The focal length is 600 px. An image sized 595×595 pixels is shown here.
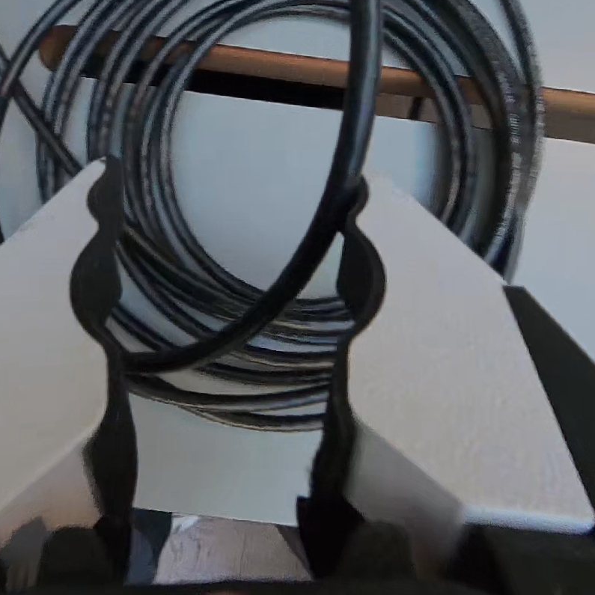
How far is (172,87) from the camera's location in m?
0.21

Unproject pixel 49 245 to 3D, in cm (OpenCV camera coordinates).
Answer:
(-4.3, -0.9, 9.9)

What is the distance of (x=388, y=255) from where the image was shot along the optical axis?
10.1cm

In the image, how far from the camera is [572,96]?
248 mm

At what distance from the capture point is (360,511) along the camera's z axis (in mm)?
80

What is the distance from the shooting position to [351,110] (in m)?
0.12

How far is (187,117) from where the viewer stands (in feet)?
0.74

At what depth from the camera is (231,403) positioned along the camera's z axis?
22.1cm

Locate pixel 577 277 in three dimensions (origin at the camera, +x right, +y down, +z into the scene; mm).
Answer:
(107, -11, 249)

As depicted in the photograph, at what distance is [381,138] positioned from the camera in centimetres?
23.7

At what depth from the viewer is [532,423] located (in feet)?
0.26
